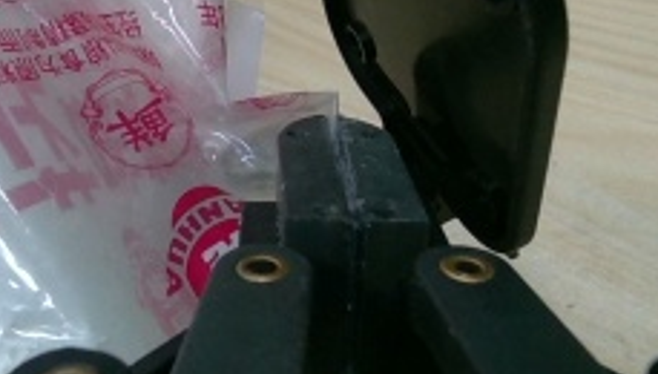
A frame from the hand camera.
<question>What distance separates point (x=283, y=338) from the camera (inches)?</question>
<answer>2.5 in</answer>
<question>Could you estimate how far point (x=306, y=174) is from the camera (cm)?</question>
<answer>9.3 cm</answer>
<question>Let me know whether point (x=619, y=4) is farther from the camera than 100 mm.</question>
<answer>Yes</answer>
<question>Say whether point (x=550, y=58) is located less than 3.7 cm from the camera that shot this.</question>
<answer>No</answer>
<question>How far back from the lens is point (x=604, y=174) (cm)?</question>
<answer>22.5 cm</answer>
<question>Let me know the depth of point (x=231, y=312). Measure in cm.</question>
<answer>6.6 cm</answer>
